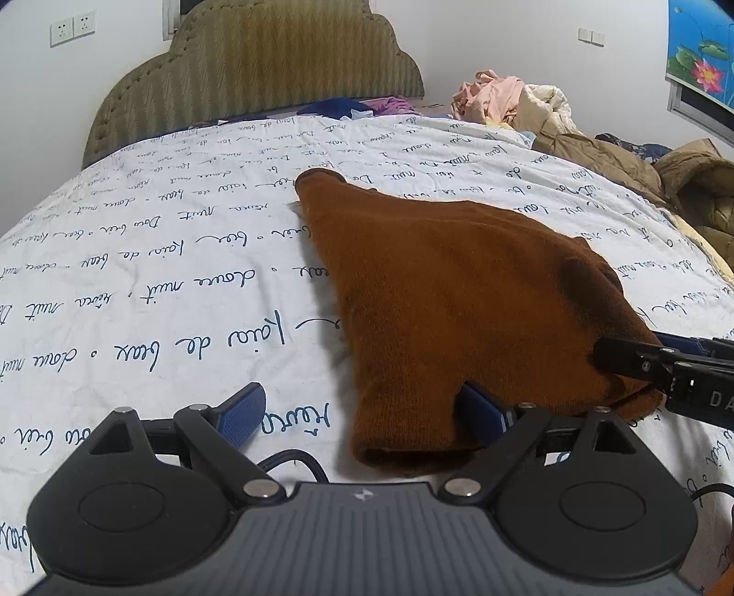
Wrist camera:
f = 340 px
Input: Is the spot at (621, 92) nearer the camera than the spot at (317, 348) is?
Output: nope
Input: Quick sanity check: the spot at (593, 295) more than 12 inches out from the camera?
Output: nope
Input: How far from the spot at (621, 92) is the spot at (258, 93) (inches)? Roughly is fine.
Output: about 80 inches
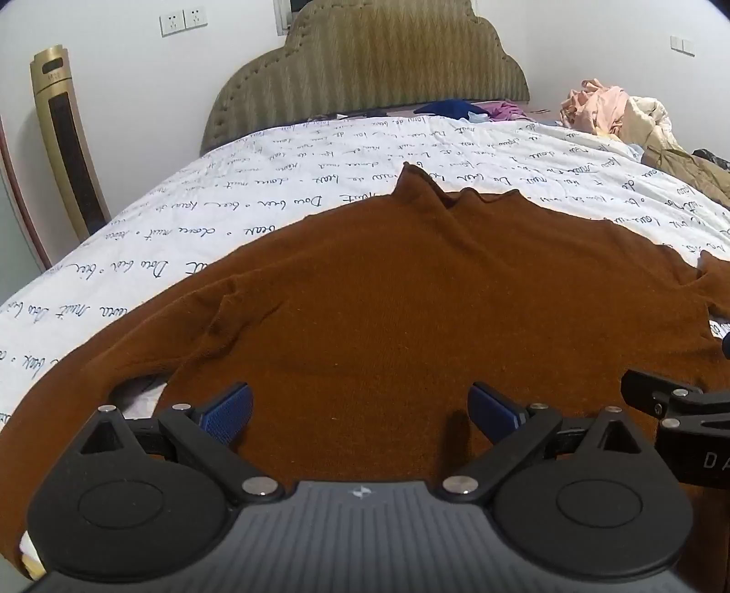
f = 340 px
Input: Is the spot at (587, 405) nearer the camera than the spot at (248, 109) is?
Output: yep
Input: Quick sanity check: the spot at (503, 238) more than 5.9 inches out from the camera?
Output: yep
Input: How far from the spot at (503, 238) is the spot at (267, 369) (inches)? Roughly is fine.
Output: about 9 inches
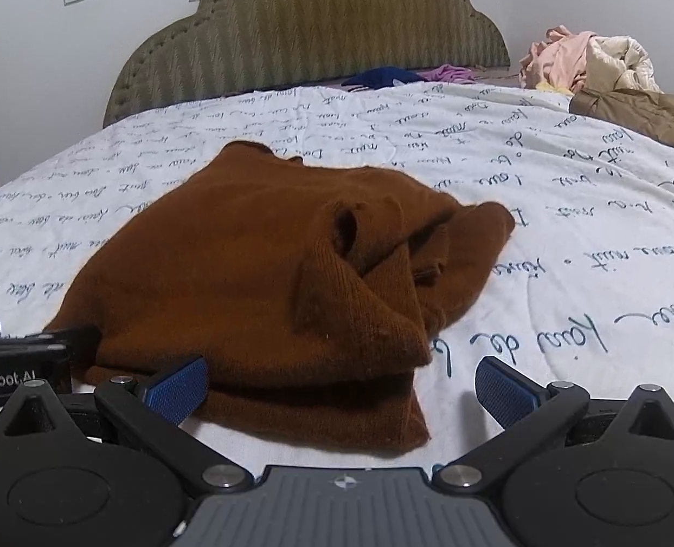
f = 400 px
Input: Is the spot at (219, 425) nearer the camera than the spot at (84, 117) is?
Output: yep
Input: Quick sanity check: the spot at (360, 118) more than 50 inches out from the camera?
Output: nope
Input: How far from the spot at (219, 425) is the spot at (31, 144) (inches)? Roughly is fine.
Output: about 55 inches
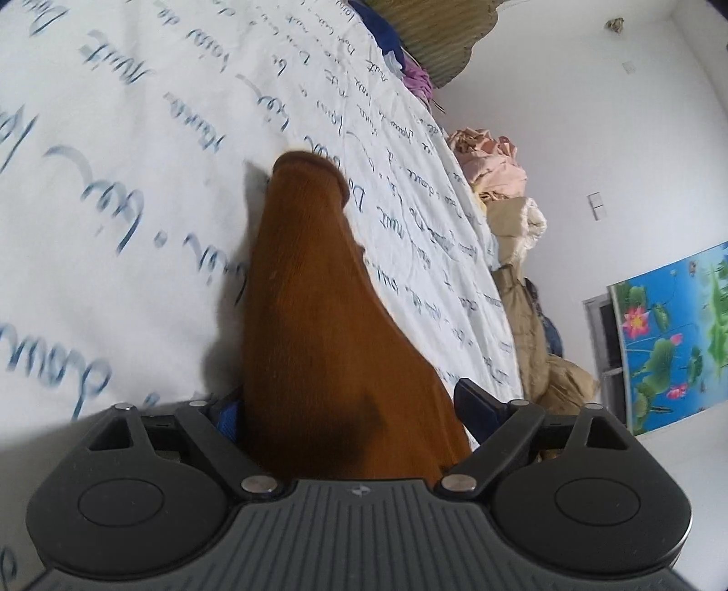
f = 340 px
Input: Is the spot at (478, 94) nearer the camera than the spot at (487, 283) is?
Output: nope
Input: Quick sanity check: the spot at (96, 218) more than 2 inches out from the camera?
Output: yep
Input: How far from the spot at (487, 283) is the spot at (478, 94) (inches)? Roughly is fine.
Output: about 79 inches
